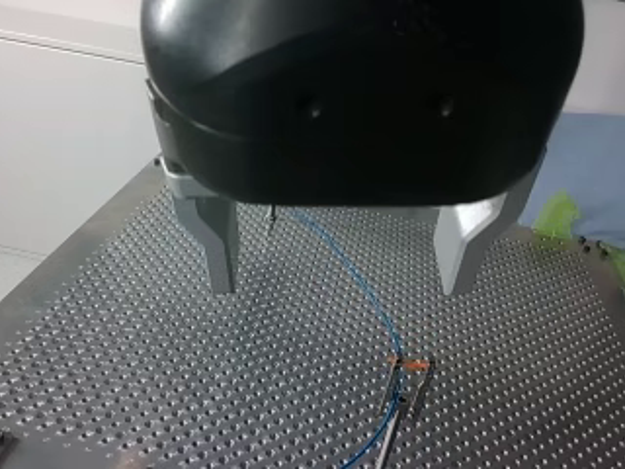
* **the perforated table @ <118, 374> range from camera:** 61.6 cm
* **the spot at <151, 301> depth (from camera):** 72.8 cm
